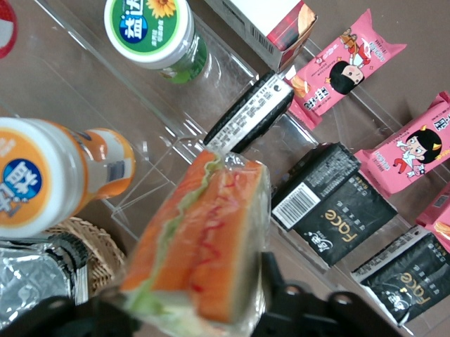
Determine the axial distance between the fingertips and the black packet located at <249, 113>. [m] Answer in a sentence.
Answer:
In the gripper's forward direction, the gap from the tips to the black packet located at <249, 113> measures 0.053 meters.
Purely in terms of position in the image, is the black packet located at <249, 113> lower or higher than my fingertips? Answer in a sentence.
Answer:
The black packet located at <249, 113> is higher in the image.
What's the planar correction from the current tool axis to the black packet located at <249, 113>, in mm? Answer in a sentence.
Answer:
The gripper should go 25 millimeters to the right and 88 millimeters up.
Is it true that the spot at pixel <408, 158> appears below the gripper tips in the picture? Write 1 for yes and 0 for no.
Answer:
0.
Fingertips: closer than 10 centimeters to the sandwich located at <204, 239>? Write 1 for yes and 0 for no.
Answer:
1
